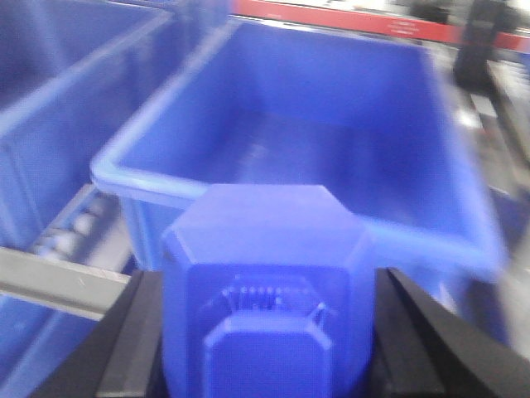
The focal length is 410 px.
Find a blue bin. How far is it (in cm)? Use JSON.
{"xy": [269, 274], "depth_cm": 7.3}
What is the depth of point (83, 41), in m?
0.833
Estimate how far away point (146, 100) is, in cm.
71.3
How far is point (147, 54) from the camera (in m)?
0.684
